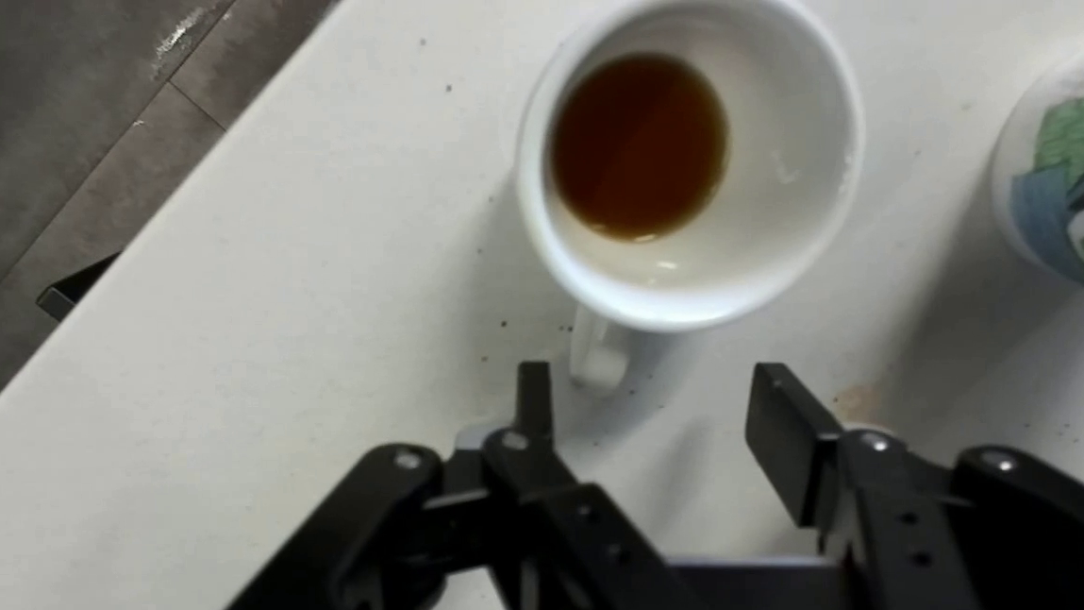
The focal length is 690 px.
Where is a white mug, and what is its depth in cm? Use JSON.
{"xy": [672, 284], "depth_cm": 14.5}
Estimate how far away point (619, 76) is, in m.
0.152
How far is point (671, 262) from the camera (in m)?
0.155
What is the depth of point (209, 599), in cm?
19.9
